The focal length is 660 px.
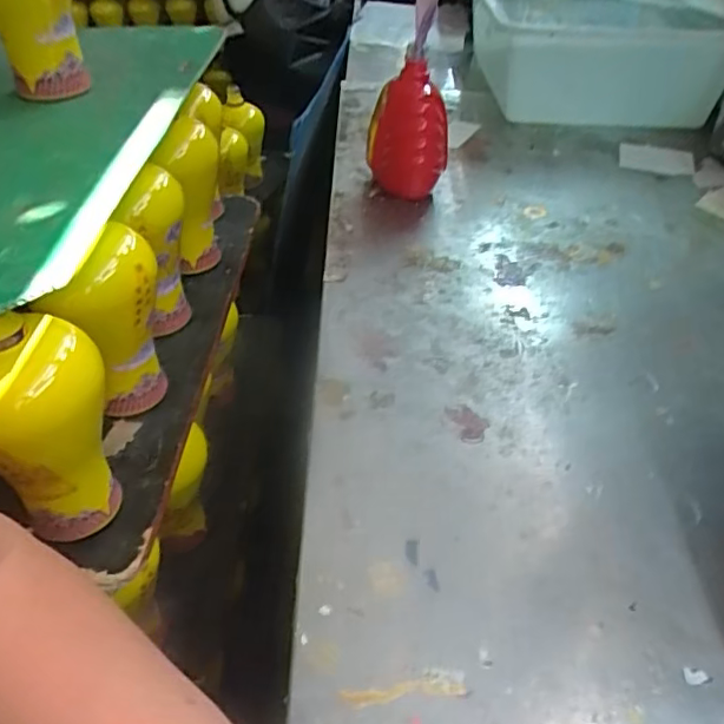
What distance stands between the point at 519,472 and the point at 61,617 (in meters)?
0.313

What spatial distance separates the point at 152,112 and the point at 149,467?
330 mm

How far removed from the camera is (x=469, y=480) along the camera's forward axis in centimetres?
47.1

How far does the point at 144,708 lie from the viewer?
267mm

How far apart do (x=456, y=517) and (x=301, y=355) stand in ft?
2.184

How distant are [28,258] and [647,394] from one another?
0.473 meters

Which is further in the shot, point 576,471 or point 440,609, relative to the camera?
point 576,471

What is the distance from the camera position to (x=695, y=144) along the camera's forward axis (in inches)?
36.81

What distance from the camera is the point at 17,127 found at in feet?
1.890

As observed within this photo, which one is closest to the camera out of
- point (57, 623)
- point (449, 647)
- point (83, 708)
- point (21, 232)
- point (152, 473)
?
point (83, 708)

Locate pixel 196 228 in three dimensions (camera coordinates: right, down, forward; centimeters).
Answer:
(-18.8, -15.2, 74.7)

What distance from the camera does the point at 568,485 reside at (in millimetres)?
468

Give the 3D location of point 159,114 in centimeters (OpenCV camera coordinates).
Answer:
(-19.3, -23.6, 62.9)

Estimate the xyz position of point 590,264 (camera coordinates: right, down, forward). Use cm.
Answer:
(24.2, -10.3, 69.6)

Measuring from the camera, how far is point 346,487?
46.1 centimetres

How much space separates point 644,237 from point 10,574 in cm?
69.5

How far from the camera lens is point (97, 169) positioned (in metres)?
0.502

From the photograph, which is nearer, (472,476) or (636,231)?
(472,476)

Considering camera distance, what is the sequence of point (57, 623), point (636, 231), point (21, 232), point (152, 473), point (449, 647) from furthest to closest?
point (636, 231) → point (152, 473) → point (21, 232) → point (449, 647) → point (57, 623)

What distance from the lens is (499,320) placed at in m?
0.613

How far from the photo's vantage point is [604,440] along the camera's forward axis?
497mm

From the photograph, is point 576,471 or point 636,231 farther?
point 636,231

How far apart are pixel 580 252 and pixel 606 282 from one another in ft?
0.177
